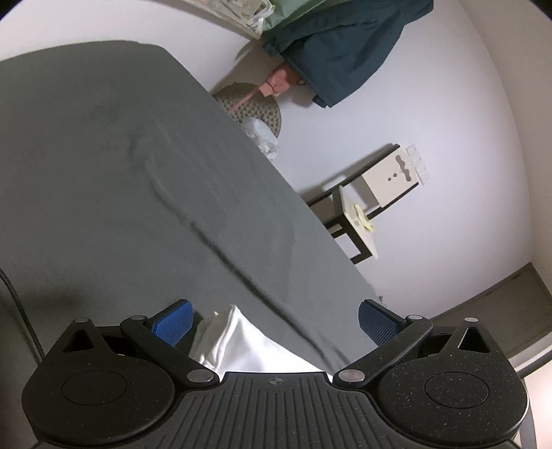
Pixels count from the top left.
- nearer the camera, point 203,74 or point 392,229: Point 203,74
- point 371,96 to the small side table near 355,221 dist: 80.5cm
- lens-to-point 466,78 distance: 109.9cm
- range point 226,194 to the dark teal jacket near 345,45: 106.6cm
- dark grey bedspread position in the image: 103,172
